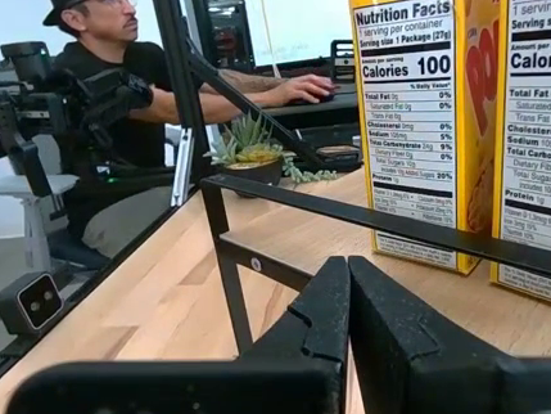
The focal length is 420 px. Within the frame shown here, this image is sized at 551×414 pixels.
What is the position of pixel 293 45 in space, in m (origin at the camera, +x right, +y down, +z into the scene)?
(0.159, -1.370, 3.519)

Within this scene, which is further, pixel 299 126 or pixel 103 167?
pixel 299 126

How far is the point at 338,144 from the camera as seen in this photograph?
0.960 metres

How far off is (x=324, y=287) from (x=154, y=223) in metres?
0.624

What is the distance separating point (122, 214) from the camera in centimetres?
80.3

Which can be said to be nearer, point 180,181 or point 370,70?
point 370,70

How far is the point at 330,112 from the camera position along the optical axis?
111.9 centimetres

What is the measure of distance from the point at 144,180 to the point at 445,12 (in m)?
0.822

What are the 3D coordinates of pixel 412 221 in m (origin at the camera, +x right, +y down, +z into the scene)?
(0.050, 0.005, 0.148)

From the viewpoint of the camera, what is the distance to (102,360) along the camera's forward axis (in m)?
0.385

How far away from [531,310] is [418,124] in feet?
0.237

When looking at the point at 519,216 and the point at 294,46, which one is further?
the point at 294,46

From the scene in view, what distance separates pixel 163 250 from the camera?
57.6cm

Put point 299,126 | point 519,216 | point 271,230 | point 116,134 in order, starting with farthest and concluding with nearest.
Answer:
point 299,126, point 116,134, point 271,230, point 519,216

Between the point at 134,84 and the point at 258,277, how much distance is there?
70.4cm

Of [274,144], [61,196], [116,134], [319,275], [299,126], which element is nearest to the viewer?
[319,275]

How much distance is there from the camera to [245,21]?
11.681 feet

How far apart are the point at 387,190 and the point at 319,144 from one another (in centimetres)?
84.4

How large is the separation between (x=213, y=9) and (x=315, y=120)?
9.613ft

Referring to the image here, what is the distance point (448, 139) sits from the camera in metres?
0.138

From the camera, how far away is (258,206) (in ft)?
2.184

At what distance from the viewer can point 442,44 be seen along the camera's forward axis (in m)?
0.127

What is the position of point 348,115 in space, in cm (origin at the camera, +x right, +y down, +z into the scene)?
(20.1, -25.0, 112.1)
